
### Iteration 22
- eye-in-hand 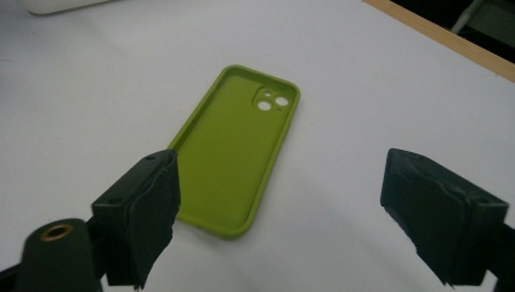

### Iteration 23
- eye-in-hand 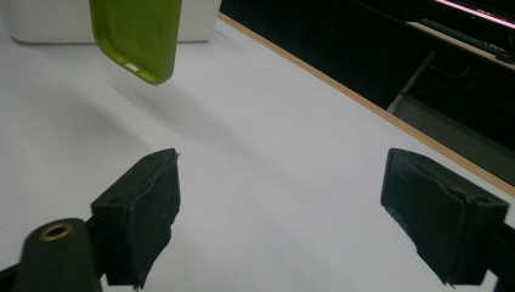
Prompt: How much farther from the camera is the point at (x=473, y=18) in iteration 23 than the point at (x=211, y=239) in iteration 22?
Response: 109.3 cm


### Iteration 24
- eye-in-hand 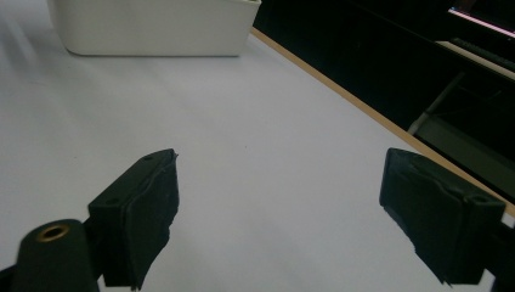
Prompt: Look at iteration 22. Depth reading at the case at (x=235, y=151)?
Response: 20.5 cm

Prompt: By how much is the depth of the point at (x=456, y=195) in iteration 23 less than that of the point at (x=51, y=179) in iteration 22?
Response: 11.2 cm

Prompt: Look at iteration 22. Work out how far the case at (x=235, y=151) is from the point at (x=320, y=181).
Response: 7.0 cm

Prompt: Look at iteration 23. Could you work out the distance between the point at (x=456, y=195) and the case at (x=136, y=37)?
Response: 21.8 cm

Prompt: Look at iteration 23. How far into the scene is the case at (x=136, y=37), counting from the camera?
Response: 20.1 cm

